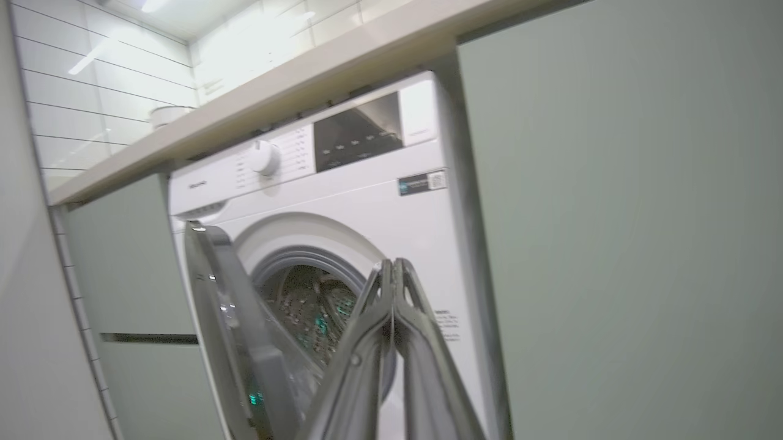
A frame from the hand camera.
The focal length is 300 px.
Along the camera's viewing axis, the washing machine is 18.5 inches out.
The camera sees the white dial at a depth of 20.0 inches.
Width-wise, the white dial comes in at 2.3 inches.
